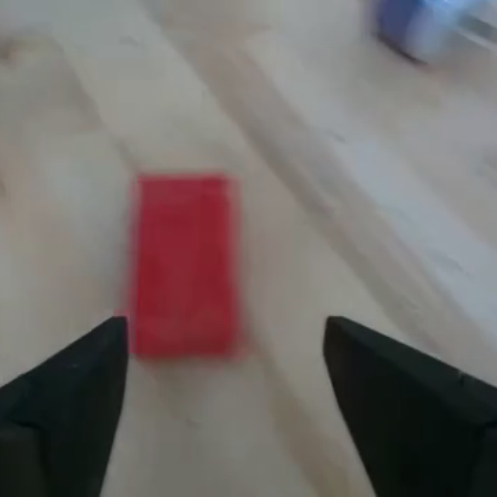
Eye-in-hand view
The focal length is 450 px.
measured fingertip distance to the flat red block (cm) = 3.2
